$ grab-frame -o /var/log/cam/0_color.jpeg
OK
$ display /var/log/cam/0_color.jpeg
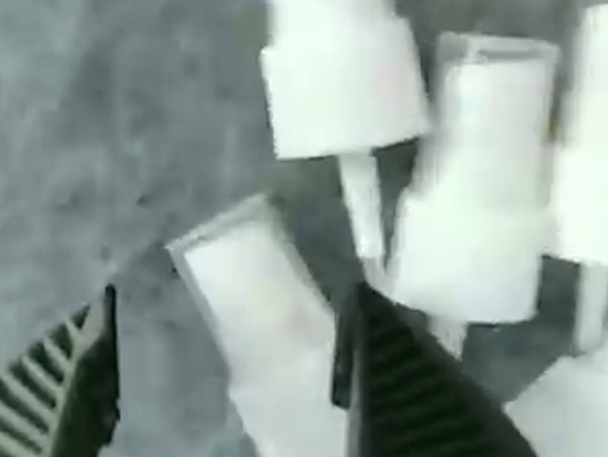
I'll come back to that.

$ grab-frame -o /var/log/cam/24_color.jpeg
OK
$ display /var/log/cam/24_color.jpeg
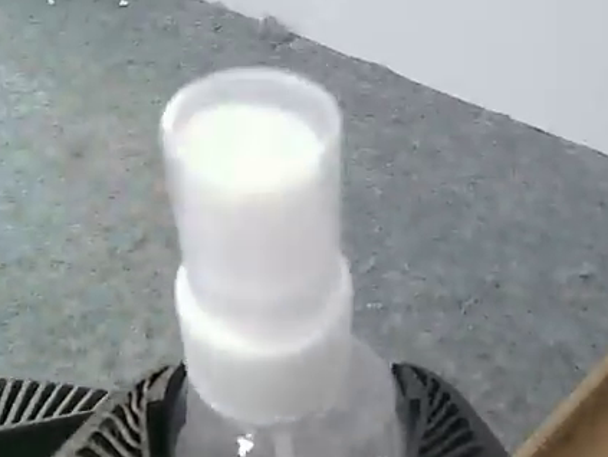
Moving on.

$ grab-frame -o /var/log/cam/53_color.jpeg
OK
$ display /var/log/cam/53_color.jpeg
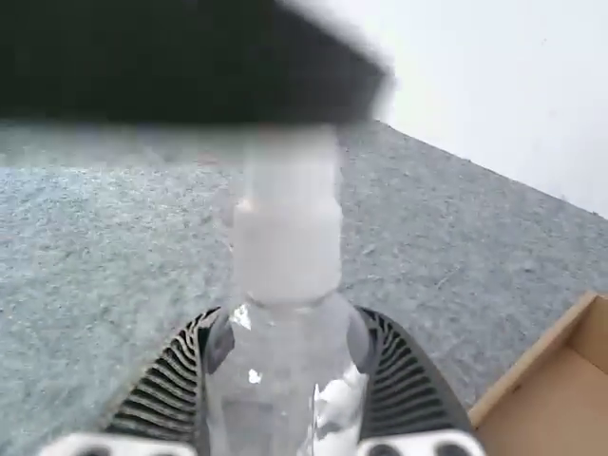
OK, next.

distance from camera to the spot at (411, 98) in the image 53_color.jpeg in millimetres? 513
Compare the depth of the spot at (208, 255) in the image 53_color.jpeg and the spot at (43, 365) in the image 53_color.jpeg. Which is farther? spot at (208, 255) in the image 53_color.jpeg
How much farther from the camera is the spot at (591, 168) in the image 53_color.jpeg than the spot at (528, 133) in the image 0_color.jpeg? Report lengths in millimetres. 296
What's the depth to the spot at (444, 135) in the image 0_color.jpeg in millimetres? 129
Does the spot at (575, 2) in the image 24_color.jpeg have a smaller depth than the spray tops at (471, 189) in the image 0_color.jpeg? no
